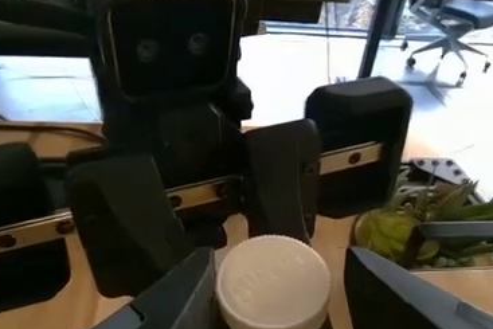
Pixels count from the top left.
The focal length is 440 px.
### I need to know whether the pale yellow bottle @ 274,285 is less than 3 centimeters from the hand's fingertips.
yes

